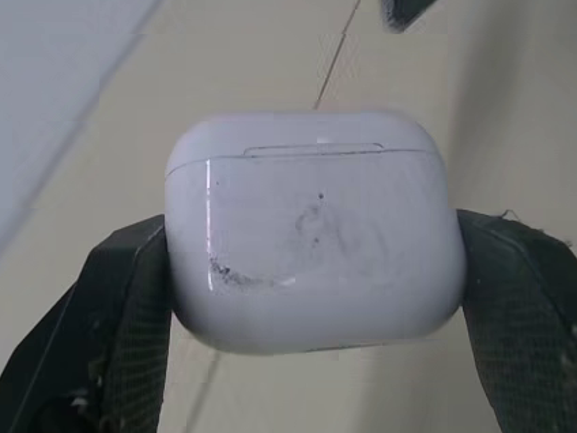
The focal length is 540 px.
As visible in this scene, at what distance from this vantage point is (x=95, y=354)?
0.062 meters

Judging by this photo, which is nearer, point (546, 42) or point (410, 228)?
point (410, 228)

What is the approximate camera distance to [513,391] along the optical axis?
0.255 ft

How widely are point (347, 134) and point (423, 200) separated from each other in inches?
0.67

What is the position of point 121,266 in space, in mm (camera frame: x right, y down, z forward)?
(-24, 7, 75)

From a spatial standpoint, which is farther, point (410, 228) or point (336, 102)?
point (336, 102)

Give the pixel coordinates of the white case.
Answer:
(316,228)

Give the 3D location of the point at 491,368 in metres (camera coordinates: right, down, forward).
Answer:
(0.032, 0.024, 0.086)

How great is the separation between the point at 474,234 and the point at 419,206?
0.011 metres

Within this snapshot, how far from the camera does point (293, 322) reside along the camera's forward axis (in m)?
0.082

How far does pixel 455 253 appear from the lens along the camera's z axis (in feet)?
0.289

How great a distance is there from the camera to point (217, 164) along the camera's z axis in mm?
88

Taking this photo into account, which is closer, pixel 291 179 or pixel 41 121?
pixel 291 179

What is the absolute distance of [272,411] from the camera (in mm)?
227

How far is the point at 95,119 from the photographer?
2.017 ft

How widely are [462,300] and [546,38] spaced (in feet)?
0.656

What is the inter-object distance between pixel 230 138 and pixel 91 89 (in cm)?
62.1

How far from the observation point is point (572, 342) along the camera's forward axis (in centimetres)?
6.4
